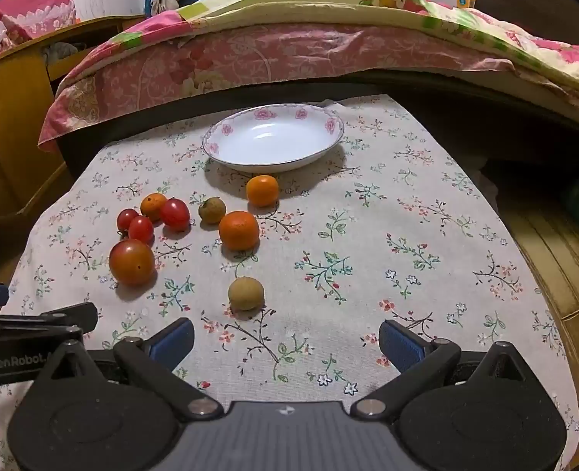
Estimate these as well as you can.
estimated depth of the pink floral quilt located at (283,57) (centimetres):
41.8
Distance (the large tomato located at (131,261), the spot at (157,381)) (centimetres):
17.9
dist the spot at (270,87) to the spot at (331,348) (centimetres):
43.2
